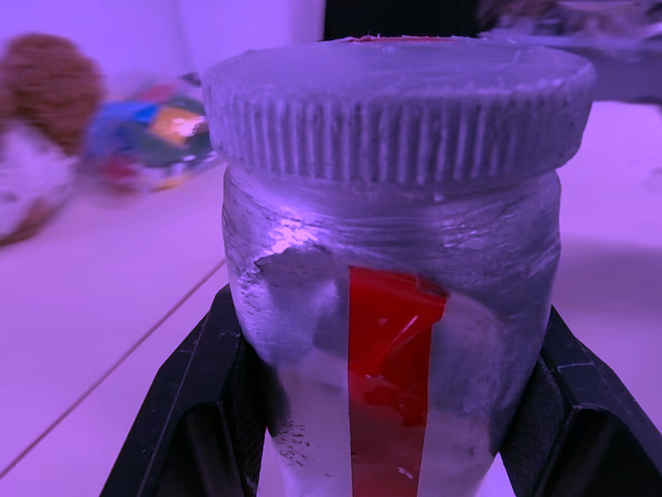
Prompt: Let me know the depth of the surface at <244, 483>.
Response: 6.8 cm

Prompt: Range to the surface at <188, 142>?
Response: 40.7 cm

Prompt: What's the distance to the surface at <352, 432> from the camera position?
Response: 6.4 cm

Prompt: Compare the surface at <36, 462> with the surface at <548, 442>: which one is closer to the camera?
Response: The surface at <548, 442>

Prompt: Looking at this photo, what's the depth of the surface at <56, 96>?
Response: 30.2 cm

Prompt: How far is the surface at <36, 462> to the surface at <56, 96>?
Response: 25.1 cm

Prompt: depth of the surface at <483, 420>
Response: 6.3 cm

